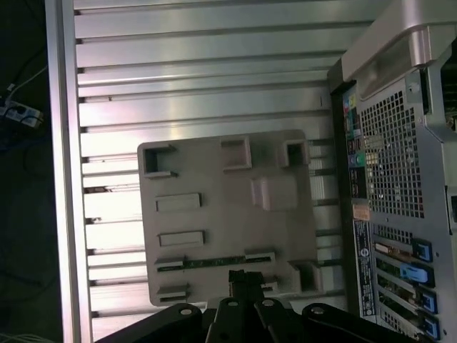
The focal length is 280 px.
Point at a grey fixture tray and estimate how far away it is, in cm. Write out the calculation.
Location: (214, 186)
Opposite edges: (142, 224), (313, 209)
Span in pixels = sqrt((313 - 142)^2 + (224 - 209)^2) = 172 px
Real span ≈ 21.7 cm
Depth = focal length * real span / span in pixels = 280 * 21.7 / 172 = 35.3 cm
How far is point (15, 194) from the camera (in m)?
1.15
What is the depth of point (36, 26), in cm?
119.6
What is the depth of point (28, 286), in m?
1.13
